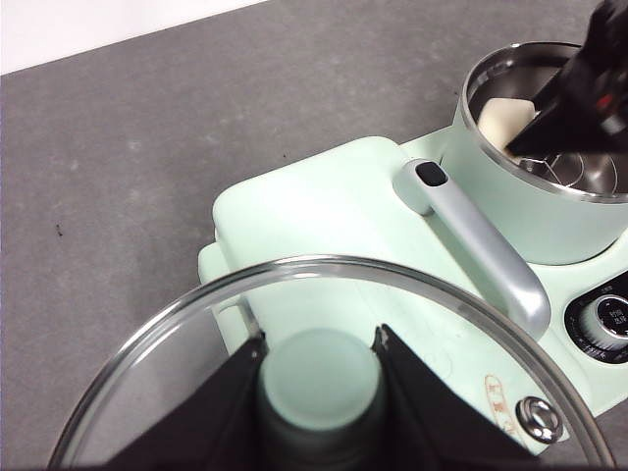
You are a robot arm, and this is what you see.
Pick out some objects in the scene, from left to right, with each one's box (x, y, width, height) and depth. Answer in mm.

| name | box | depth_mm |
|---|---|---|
| mint green pot | [442, 43, 186, 222] | 301 |
| beige food piece | [478, 98, 57, 57] | 331 |

